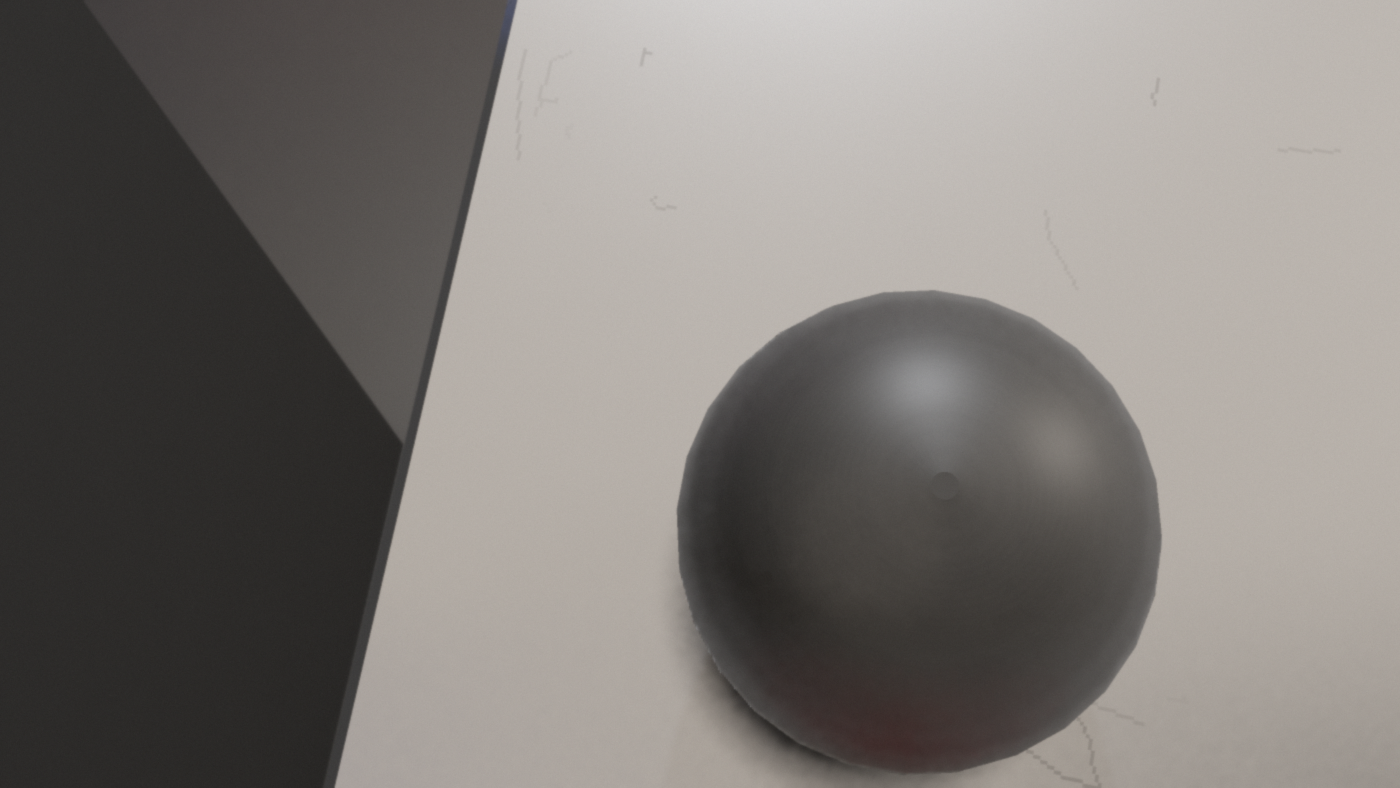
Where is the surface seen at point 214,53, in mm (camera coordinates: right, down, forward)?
(-332, -233, 1329)

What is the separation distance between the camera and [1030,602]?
239 mm

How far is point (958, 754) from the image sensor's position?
0.827ft

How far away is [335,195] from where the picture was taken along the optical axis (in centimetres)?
130.5

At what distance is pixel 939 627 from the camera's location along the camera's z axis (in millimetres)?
238

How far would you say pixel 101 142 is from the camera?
2.128ft

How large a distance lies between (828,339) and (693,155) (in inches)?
2.90

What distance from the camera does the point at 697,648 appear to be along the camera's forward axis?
0.984ft

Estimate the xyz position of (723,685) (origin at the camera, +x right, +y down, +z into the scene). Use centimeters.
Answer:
(0.4, 4.5, 29.9)

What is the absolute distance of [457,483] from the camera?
30.6 cm

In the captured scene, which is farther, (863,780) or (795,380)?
(863,780)

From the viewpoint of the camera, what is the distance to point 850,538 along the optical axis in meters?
0.239

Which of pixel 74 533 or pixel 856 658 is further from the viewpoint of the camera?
pixel 74 533

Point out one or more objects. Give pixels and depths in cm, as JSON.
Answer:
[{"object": "ball", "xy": [919, 532], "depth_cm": 23.7}]

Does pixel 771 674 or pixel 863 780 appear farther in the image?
pixel 863 780

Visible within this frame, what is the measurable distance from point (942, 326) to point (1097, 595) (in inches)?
1.55

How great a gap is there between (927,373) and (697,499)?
0.036 m

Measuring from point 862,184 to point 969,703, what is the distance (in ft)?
0.341
